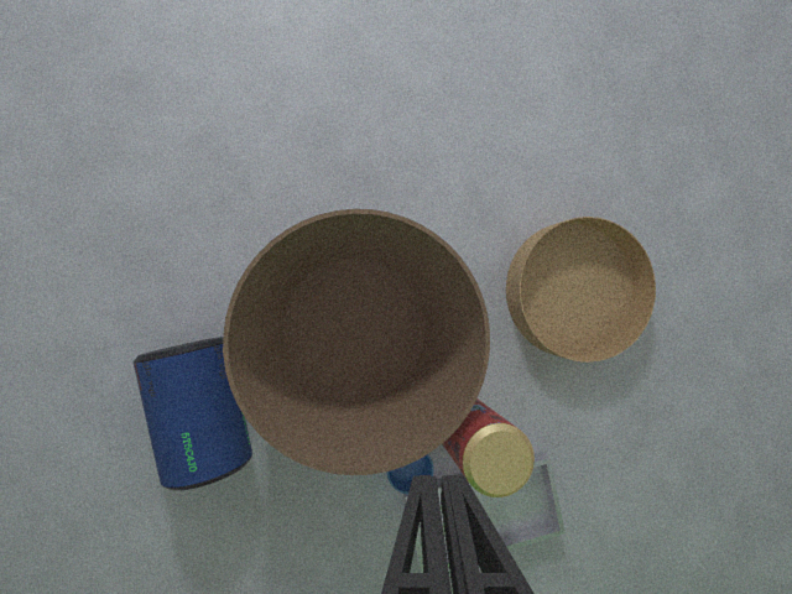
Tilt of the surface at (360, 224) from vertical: 9°
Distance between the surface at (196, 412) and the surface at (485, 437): 22.1 cm
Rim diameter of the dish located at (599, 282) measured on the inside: 13.6 cm
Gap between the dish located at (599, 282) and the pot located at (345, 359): 7.3 cm
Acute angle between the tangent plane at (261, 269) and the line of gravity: 8°
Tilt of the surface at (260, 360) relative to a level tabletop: 78°
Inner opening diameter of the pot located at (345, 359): 18.2 cm
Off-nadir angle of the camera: 7°
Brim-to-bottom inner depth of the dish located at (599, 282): 3.3 cm
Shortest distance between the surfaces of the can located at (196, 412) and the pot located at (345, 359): 2.7 cm
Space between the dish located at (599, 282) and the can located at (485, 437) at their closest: 7.9 cm
